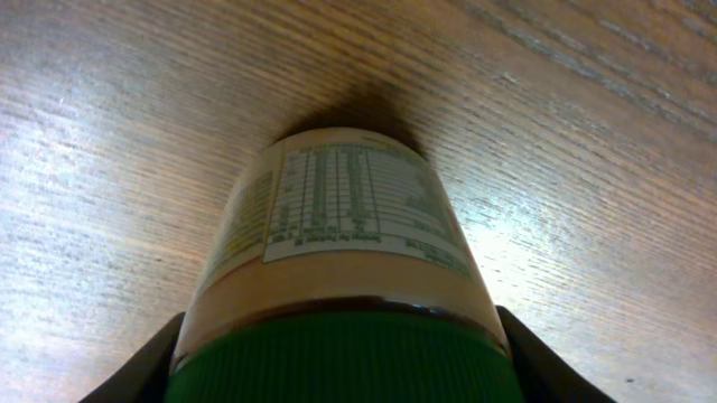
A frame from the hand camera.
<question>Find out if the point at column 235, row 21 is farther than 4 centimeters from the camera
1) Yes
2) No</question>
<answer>1</answer>
